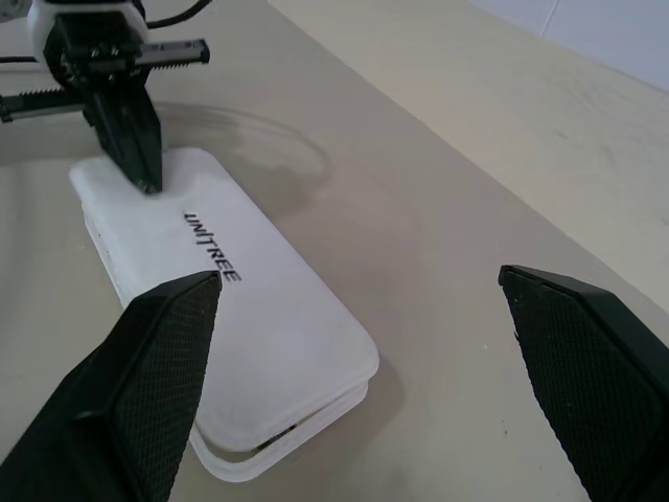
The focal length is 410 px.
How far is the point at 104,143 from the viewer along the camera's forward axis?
0.766 feet

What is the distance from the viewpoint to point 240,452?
0.150 metres

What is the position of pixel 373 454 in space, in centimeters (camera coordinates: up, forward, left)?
(-8.6, 17.4, -1.9)

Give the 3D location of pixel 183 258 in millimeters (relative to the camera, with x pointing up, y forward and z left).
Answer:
(-4, 205, 73)

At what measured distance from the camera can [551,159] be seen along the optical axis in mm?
383

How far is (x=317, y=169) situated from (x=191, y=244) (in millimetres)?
132

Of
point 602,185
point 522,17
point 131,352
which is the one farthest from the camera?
point 522,17

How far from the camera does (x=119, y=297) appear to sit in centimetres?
20.5

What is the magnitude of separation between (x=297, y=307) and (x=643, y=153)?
41.1 centimetres

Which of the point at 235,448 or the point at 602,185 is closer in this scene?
the point at 235,448

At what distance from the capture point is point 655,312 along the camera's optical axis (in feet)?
0.838

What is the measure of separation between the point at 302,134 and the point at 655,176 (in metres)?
0.328

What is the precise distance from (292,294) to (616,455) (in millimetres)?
149

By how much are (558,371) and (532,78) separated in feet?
1.793

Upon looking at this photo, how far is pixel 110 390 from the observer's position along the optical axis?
0.057m

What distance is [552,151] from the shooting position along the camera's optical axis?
0.394 metres

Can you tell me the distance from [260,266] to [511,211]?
0.208 metres

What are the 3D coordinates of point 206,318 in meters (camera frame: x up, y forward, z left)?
(-0.015, 0.092, 0.027)

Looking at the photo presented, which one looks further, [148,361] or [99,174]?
[99,174]

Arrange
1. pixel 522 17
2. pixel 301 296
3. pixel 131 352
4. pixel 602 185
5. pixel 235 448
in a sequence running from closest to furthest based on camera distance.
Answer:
pixel 131 352 < pixel 235 448 < pixel 301 296 < pixel 602 185 < pixel 522 17

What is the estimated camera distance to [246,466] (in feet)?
0.489

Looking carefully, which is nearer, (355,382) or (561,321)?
(561,321)

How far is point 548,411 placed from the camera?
0.081 m
